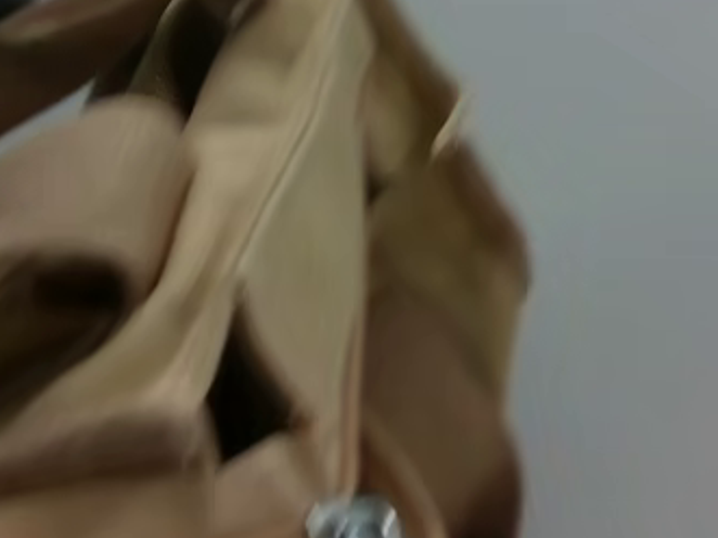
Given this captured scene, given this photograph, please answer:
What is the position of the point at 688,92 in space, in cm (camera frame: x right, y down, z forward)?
(17.2, -9.2, 68.7)

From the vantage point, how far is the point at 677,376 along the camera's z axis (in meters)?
0.653

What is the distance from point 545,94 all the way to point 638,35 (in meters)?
0.058

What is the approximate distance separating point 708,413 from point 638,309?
0.201 ft

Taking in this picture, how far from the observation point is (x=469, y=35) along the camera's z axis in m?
0.755

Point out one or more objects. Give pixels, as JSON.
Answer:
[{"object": "bag", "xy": [61, 339]}]

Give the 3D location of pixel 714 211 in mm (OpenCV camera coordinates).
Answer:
(179, -29, 666)

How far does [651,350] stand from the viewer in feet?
2.168

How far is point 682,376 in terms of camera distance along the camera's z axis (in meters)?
0.652

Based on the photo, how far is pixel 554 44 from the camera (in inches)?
28.77

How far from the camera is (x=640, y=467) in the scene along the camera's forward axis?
2.142ft

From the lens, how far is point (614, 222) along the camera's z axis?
2.253ft

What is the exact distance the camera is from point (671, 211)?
26.52 inches

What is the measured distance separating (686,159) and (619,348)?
0.103 m

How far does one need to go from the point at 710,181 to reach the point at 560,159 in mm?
81
